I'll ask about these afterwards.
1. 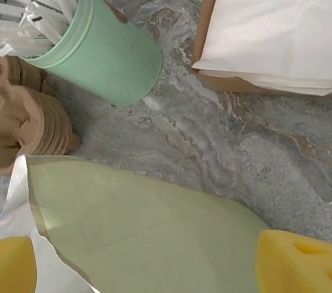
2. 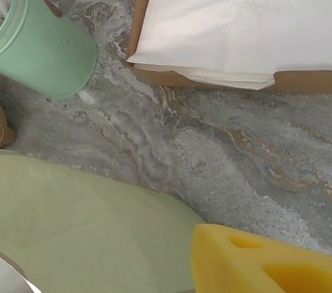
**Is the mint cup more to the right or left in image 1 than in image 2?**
right

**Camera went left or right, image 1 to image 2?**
right

